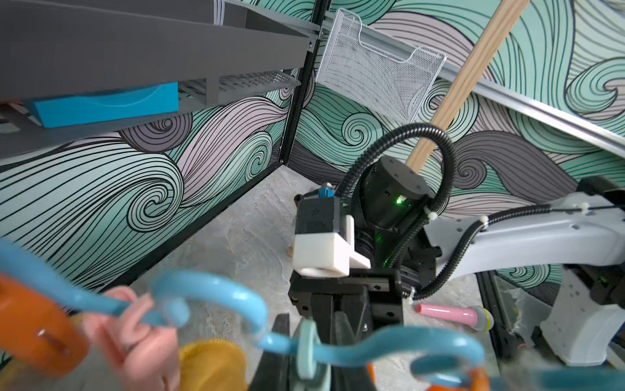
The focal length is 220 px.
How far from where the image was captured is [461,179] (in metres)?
0.649

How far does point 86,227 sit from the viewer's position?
1.032 ft

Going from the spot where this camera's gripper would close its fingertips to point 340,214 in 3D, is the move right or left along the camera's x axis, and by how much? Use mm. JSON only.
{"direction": "right", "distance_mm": 22}

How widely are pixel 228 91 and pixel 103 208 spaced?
273mm

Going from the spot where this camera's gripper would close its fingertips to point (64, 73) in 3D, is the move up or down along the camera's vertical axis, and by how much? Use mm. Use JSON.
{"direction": "up", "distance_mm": 107}

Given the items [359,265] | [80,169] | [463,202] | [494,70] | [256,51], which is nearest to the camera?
[359,265]

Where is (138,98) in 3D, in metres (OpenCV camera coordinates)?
(-0.115, -0.064, 0.148)

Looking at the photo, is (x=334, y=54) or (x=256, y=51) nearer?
(x=256, y=51)

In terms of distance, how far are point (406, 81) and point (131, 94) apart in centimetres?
55.3

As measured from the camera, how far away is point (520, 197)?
2.000 feet

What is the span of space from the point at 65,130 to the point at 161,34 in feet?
0.249

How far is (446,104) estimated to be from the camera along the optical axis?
0.950 feet

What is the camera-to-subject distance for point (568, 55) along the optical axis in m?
0.456

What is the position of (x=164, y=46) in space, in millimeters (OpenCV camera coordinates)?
(-93, -92, 140)

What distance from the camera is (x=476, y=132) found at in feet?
1.908

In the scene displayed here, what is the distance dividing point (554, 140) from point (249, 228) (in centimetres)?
76.8

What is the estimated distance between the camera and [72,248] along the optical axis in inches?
12.20

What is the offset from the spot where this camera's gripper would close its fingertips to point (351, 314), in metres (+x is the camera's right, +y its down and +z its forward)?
(0.035, 0.039, 0.086)

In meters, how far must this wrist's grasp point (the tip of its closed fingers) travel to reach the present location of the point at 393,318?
0.148

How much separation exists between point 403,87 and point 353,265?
1.624 feet

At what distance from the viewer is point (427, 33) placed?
53.1 cm

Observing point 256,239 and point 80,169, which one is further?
point 256,239

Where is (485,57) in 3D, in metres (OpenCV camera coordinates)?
(0.217, -0.163, 0.267)

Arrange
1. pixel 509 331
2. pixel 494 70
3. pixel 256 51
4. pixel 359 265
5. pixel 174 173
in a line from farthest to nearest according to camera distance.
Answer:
pixel 509 331 > pixel 494 70 > pixel 174 173 > pixel 256 51 > pixel 359 265

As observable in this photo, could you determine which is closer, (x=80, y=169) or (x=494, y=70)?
(x=80, y=169)

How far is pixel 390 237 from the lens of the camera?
0.842 ft

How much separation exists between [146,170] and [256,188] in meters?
0.314
